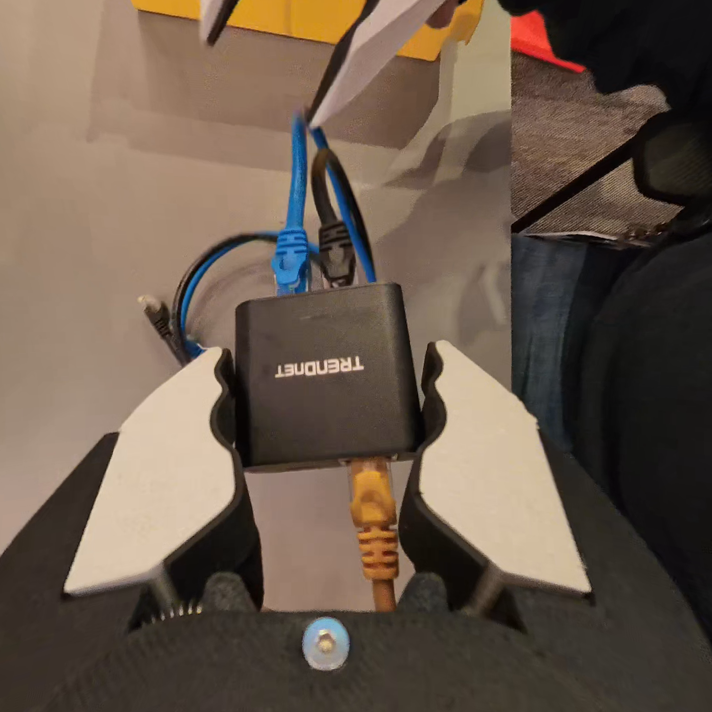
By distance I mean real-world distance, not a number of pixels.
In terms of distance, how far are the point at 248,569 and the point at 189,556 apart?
25.7cm

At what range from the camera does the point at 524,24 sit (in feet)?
4.048

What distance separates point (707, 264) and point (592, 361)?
9.1 centimetres

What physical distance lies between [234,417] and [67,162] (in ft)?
1.081

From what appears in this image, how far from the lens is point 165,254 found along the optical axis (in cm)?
30.5

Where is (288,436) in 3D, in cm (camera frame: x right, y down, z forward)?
(-2.0, 2.3, 10.4)

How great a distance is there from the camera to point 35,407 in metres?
0.270

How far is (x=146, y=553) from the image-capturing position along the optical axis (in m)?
0.059

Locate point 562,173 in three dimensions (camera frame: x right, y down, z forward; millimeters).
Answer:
(603, -533, 1235)

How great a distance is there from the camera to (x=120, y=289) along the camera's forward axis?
11.60 inches

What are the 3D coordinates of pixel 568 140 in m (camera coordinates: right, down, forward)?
(0.626, -0.639, 1.255)

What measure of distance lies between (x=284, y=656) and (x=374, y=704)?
0.038ft

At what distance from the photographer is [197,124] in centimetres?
32.7

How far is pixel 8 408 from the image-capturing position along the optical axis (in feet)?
0.874

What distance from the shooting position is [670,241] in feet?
1.023

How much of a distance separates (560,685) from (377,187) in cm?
35.2

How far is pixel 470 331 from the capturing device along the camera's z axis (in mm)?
340

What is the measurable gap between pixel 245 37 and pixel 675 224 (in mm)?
379
